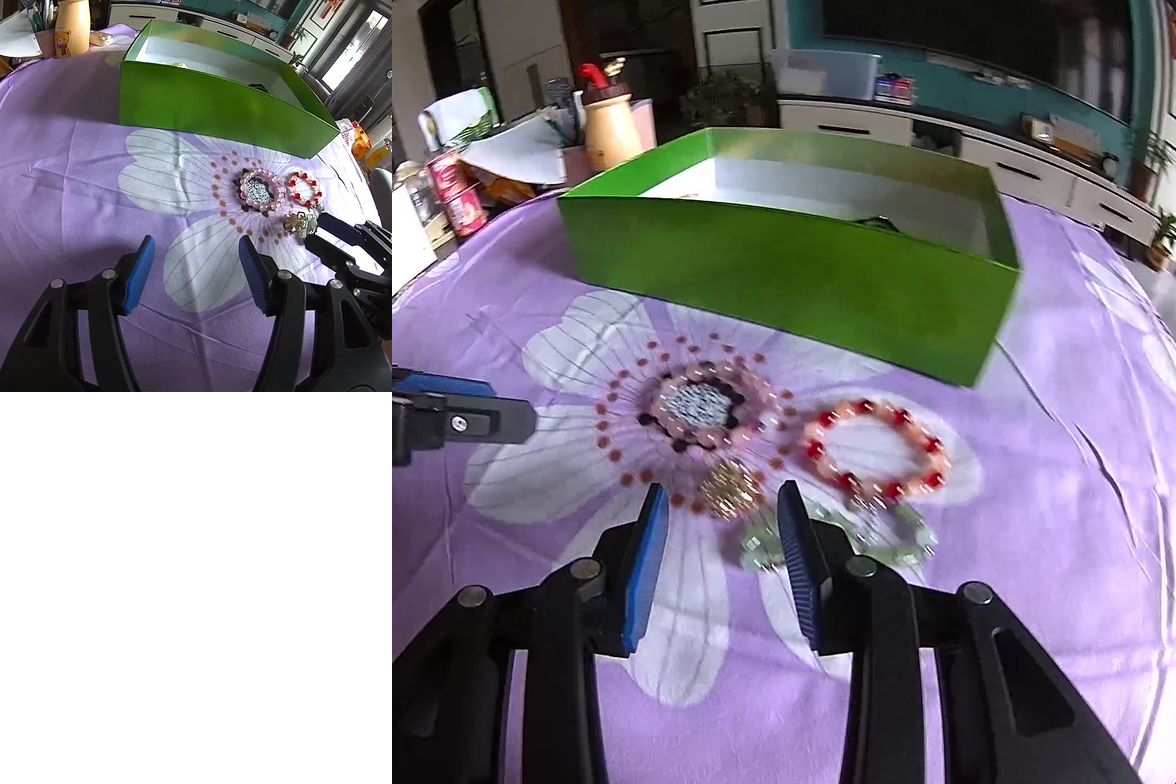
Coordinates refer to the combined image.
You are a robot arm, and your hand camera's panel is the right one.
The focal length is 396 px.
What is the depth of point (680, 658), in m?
0.114
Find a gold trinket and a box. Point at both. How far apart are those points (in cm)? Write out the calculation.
Gold trinket: at (732, 488), depth ≈ 15.6 cm
Box: at (784, 283), depth ≈ 19.5 cm
Offset across the image ≈ 9.8 cm
Depth offset = 19.5 - 15.6 = 3.9 cm
Distance = √(offset across the image² + depth offset²) = √(9.8² + 3.9²) = 10.5 cm
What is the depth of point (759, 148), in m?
0.331
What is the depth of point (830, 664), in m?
0.107
